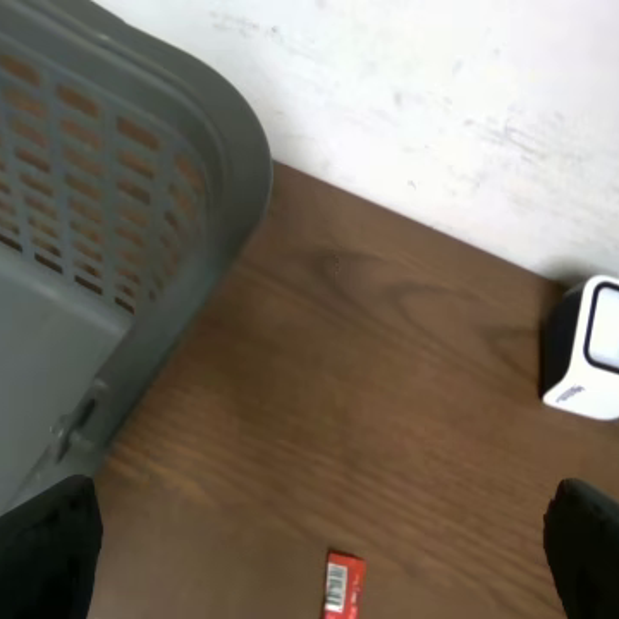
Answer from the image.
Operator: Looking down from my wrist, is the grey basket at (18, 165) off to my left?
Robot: yep
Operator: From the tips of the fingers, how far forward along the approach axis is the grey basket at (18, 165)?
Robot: 311 millimeters
